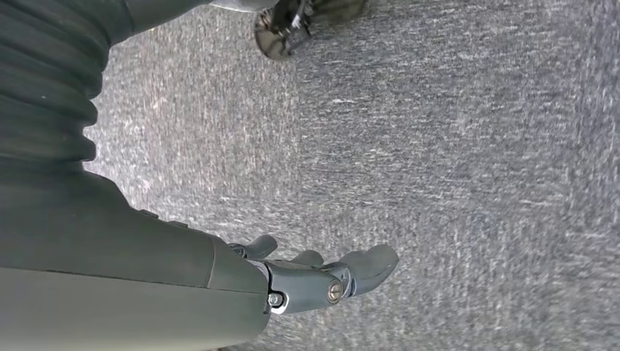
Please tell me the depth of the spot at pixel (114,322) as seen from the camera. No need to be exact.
about 7 cm

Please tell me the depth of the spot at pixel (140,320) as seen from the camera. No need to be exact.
about 7 cm

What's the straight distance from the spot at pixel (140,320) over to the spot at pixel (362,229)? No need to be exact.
about 19 cm

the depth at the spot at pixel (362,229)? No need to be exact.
about 25 cm

